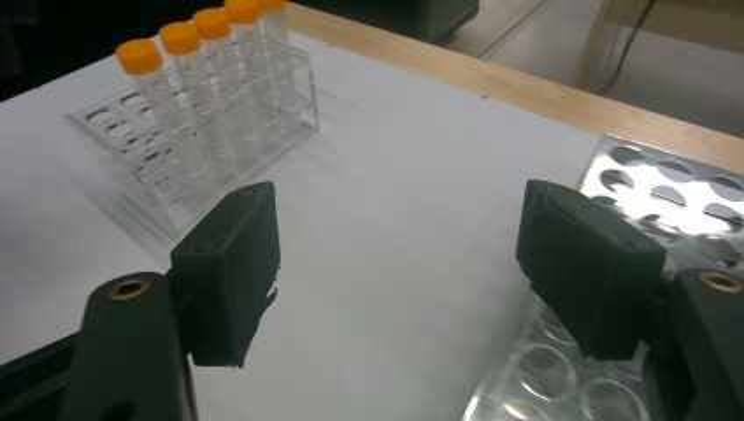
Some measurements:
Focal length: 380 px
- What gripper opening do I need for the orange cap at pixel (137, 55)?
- Something like 0.020 metres.
